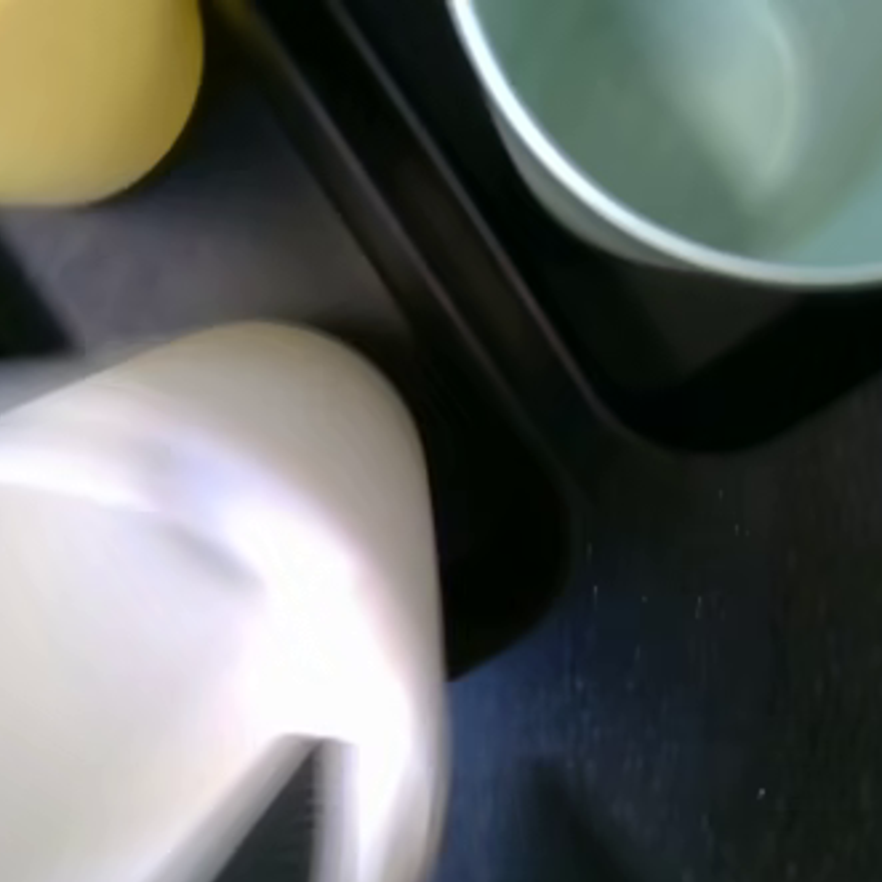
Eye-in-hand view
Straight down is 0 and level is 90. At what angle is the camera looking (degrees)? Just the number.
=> 6
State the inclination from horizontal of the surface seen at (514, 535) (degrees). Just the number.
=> 2
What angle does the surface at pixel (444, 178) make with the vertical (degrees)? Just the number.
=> 88
